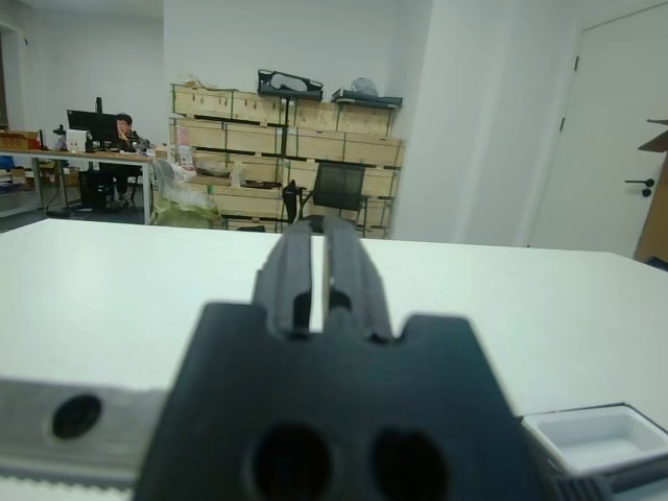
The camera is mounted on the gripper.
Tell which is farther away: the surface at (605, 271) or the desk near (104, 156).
The desk near (104, 156)
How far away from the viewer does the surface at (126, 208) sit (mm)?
3522 mm
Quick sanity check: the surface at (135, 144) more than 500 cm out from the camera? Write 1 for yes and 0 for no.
0
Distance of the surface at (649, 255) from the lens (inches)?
51.9 in
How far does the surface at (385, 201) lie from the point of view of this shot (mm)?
2895 mm
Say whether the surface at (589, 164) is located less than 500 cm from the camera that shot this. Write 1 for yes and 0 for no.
1
